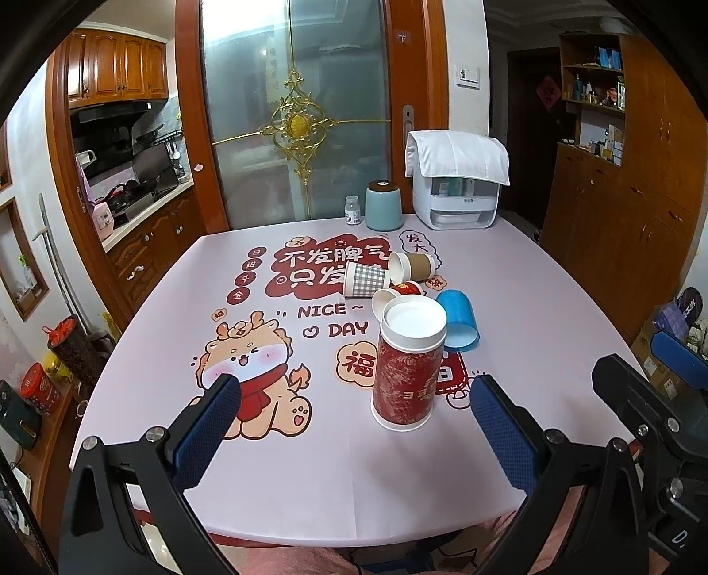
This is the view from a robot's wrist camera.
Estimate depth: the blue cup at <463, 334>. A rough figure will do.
Around 41 cm.
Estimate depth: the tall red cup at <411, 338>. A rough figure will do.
Around 24 cm.
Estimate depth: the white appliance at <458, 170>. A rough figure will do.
Around 65 cm.
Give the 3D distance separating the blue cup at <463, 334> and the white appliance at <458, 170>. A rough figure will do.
Straight line: 49 cm.
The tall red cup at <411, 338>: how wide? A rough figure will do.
My estimate is 6 cm.
